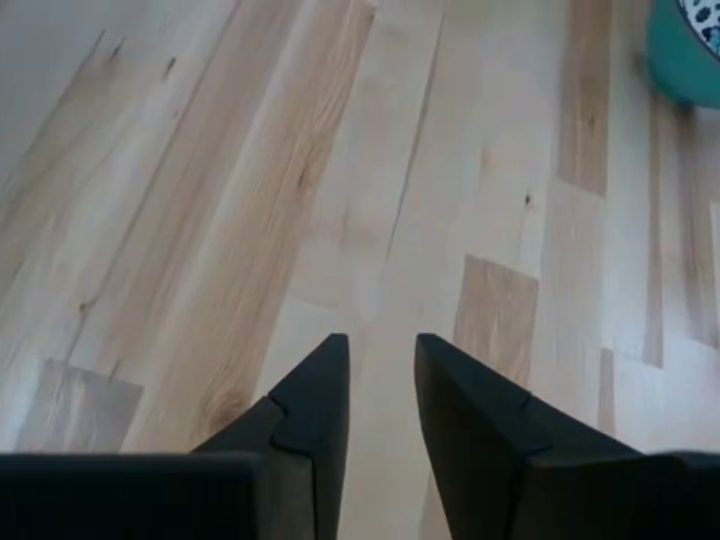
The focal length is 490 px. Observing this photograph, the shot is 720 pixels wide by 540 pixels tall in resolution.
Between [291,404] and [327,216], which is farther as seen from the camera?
[327,216]

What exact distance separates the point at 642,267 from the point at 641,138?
0.103 meters

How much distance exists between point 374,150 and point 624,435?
0.674ft

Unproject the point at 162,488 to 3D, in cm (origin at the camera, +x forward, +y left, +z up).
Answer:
(3.5, 1.4, -1.6)

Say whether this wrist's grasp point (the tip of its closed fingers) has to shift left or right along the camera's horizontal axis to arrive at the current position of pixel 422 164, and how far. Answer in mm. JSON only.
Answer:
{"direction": "right", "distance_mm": 30}

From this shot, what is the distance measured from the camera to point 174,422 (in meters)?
0.197

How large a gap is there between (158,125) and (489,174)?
187 mm

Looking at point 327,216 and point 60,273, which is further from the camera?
point 327,216

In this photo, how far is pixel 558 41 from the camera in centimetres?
35.7

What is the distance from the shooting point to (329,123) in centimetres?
27.0

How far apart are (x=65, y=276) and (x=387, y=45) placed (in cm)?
22.6

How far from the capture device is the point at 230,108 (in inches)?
9.98

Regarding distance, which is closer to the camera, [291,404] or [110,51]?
[291,404]

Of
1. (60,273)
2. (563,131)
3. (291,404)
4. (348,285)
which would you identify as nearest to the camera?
(291,404)

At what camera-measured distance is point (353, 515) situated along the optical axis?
0.207m

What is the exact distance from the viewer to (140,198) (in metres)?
0.222

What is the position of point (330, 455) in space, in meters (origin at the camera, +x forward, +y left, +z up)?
(0.071, 0.004, -0.027)

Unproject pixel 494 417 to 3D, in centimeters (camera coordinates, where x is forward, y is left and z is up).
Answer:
(6.8, -1.9, -2.1)

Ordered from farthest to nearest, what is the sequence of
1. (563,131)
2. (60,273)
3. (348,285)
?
(563,131) > (348,285) > (60,273)

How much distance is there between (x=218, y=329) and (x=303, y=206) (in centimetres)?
7.6

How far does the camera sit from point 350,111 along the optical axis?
0.910ft

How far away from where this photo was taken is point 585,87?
1.147 feet

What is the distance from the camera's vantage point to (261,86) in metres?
0.264

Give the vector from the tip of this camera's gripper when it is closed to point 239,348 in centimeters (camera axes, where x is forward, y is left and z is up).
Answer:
(10.5, 6.0, -1.5)

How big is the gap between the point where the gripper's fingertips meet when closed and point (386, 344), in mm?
129

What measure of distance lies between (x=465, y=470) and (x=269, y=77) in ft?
0.805

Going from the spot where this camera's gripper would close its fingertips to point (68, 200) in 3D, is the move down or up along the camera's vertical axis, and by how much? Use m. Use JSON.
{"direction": "up", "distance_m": 0.051}
